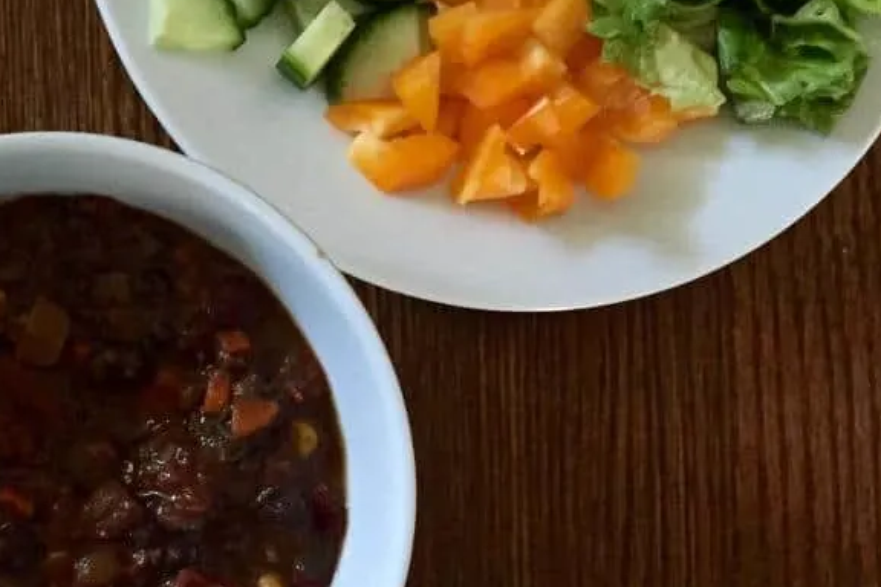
At what distance from the camera does the chopped orange bell pepper at [404, 159] appear? No need to be exact. Spell it out. fifty-one centimetres
Between the spot at [19, 494] and the chopped orange bell pepper at [404, 159], what's the distance? No need to be exact. Spell it out. thirteen centimetres
How far away does the spot at [75, 375] sit from the point where this was shot? No need to be exact. Spell it out. forty-five centimetres
What depth does the camera see the spot at [227, 402] at? No need to be exact. Spell it out. forty-five centimetres
what depth is the spot at [19, 494] at
No need to be exact. Spell it out. forty-five centimetres
So how far away from us is the spot at [649, 485] in this picture? No need to be exact. Spell it out. fifty-two centimetres
What is the direct line distance between the spot at [649, 485] and the spot at [75, 375]? No need to be exact. Spell it out. fifteen centimetres
